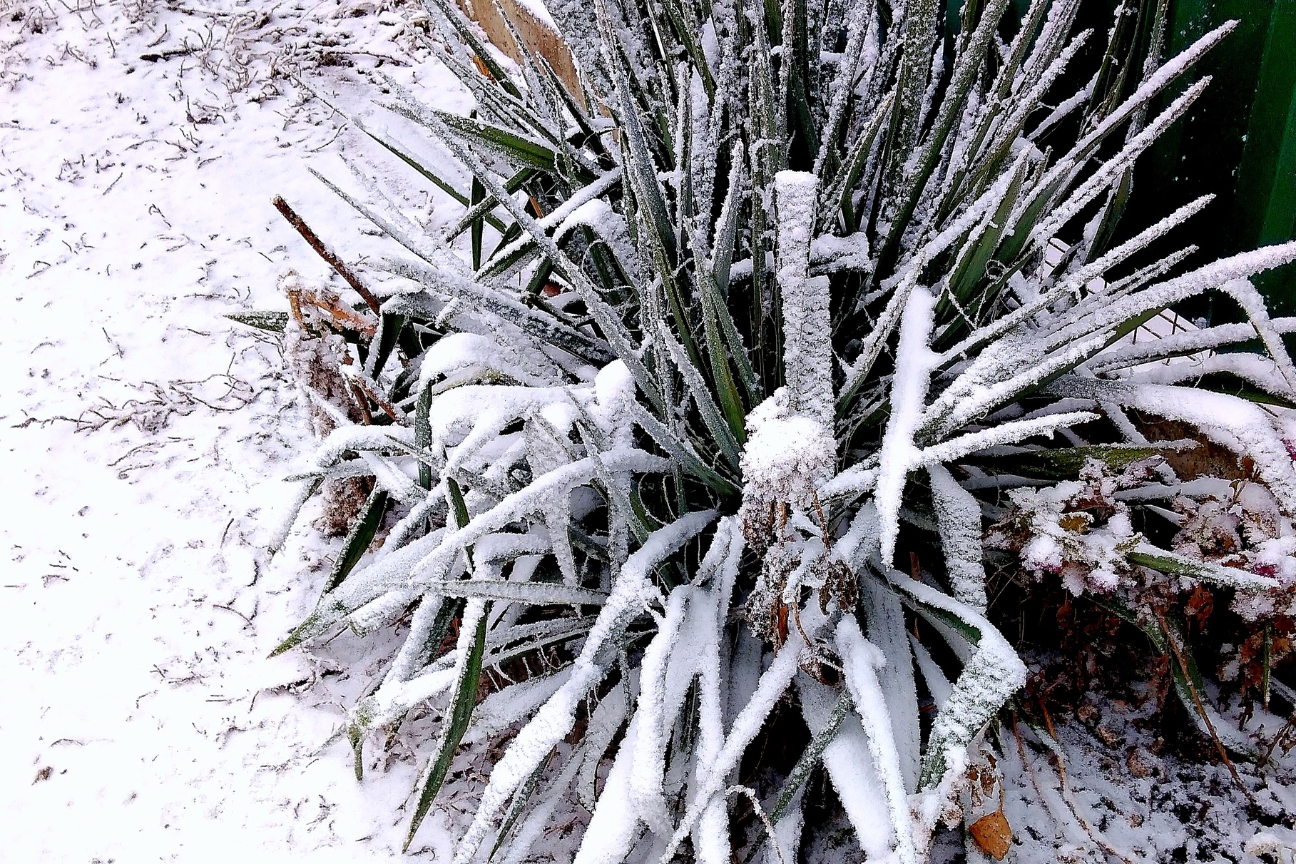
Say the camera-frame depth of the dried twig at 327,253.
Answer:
1.93 m
